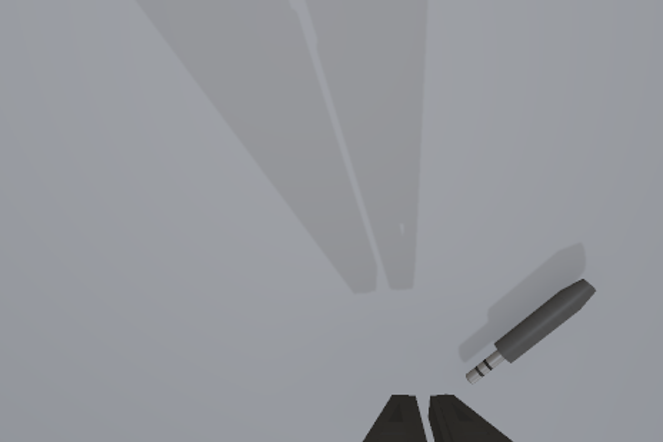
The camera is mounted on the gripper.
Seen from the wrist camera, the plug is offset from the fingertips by 3.5 centimeters right.
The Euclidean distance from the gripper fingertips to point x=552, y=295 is 5.3 centimeters.
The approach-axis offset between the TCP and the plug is 1.1 centimeters.
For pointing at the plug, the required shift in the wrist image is up.
